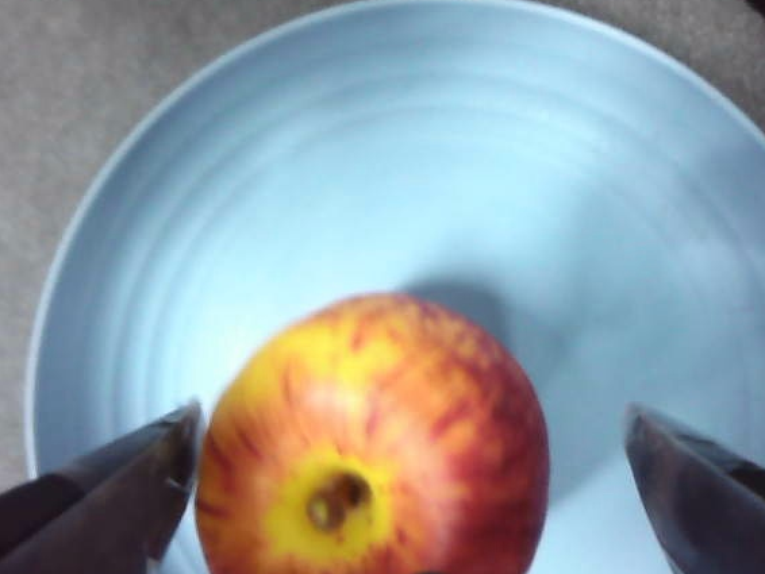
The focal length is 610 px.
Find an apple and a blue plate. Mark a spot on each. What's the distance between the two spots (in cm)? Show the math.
Apple: pixel (376, 451), depth ≈ 9.8 cm
Blue plate: pixel (499, 158), depth ≈ 15.7 cm
Offset in the image plane ≈ 6.7 cm
Depth offset = 15.7 - 9.8 = 5.9 cm
Total distance = sqrt(offset in the image plane^2 + depth offset^2) = sqrt(6.7^2 + 5.9^2) = 8.9 cm
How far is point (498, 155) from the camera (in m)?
0.157
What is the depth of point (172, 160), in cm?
15.2
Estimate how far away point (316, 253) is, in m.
0.165
